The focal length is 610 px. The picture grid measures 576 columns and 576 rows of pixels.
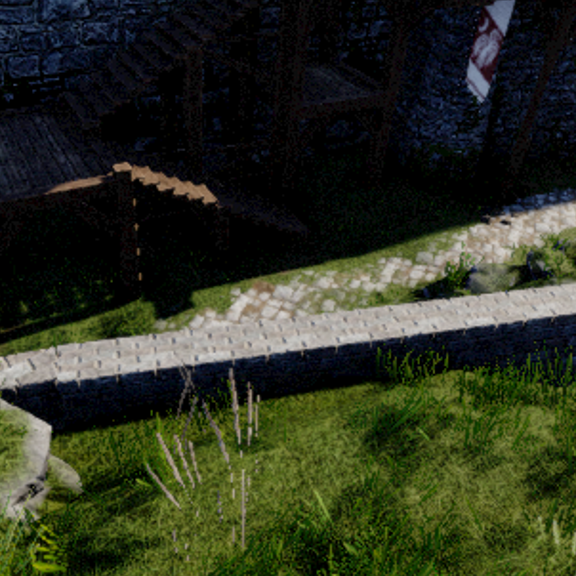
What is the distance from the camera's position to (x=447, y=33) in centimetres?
1744

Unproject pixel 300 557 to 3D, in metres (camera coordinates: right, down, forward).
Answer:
(0.08, 2.02, 4.62)

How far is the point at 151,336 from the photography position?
625 centimetres

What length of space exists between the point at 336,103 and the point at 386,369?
33.7 ft

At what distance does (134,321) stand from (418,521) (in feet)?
29.8

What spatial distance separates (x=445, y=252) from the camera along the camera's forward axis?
15.6 meters

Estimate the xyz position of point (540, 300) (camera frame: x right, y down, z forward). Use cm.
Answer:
(294, 14, 732)

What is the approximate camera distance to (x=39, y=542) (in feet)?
14.5

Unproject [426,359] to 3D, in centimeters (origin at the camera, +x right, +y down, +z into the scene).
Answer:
(151, 78, 685)

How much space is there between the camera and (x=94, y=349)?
603 cm

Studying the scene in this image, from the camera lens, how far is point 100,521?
15.1 feet

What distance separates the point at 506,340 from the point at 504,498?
7.80ft

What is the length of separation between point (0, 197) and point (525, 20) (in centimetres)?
1521

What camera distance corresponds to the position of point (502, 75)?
18.2 metres

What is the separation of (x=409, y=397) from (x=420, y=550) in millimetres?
1662

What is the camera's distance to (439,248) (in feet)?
51.7

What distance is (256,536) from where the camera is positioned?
4.46 meters
